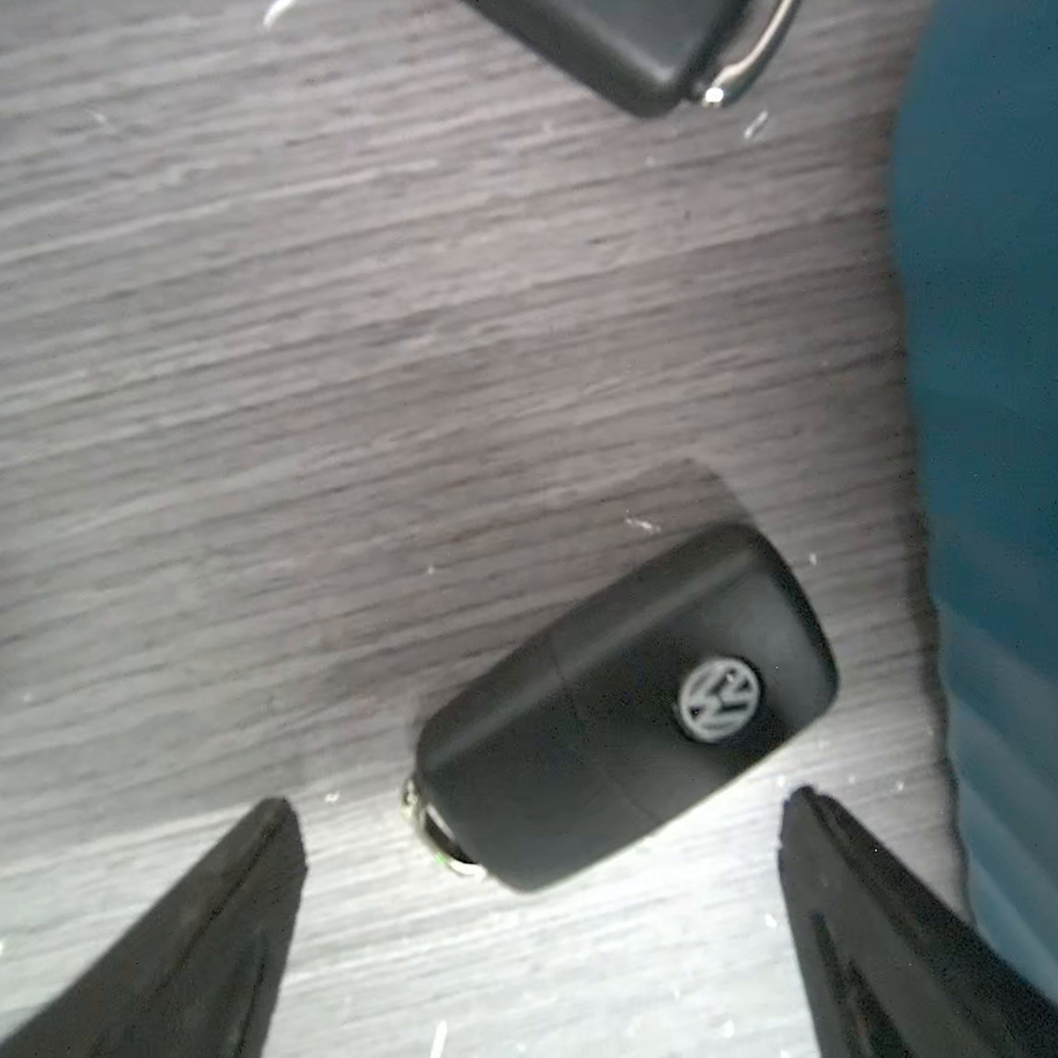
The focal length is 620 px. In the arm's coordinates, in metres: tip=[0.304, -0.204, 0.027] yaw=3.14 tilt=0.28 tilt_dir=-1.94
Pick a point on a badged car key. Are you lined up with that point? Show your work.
Badged car key: pixel (626, 710)
Where the gripper would land: (530, 831)
Error right in the image ≈ 0.014 m
Error up in the image ≈ 0.019 m
Image right, in the arm's axes = (cos(yaw), sin(yaw)) = (cos(3.14), sin(3.14)) = (-1.000, 0.002)
Image up, in the arm's axes = (-sin(yaw), cos(yaw)) = (-0.002, -1.000)
Move = error right × image right + error up × image up = 0.014 × (-1.000, 0.002) + 0.019 × (-0.002, -1.000) = (-0.014, -0.019) m
Target = tip + move = (0.304, -0.204) + (-0.014, -0.019) = (0.290, -0.223) m
Distance to move = √((-0.014)² + (-0.019)²) = 0.024 m
Lined up (within 0.02 m)? 0.024 ≥ 0.02, so no
